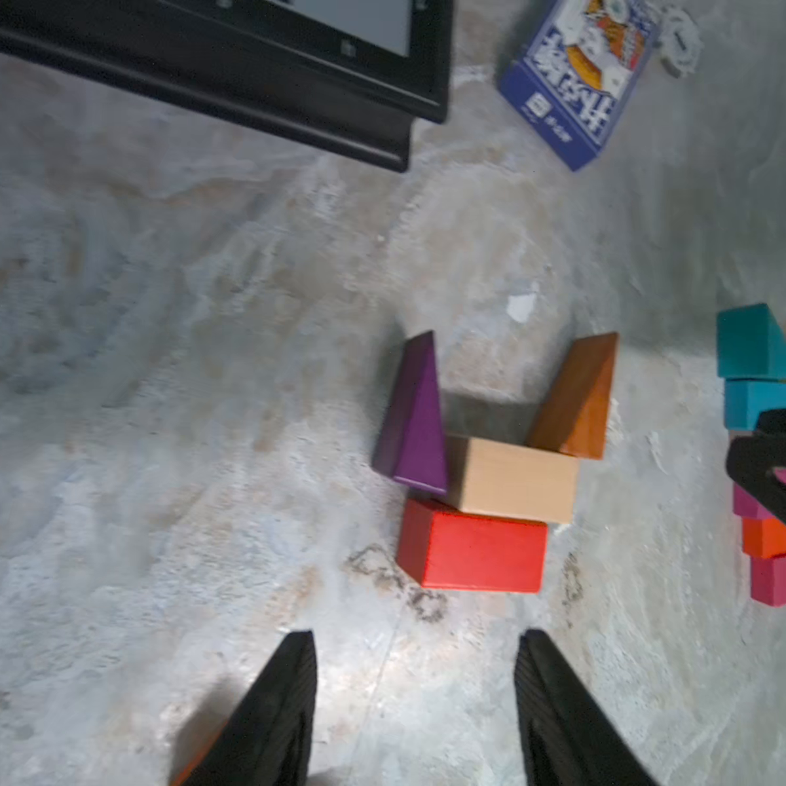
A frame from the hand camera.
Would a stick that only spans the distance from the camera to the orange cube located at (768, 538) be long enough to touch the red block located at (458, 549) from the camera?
yes
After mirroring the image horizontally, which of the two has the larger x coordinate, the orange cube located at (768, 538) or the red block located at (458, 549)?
the red block
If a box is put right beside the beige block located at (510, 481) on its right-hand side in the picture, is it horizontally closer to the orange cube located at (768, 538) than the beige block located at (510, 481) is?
yes
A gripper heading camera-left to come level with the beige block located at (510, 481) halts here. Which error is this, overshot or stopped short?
overshot
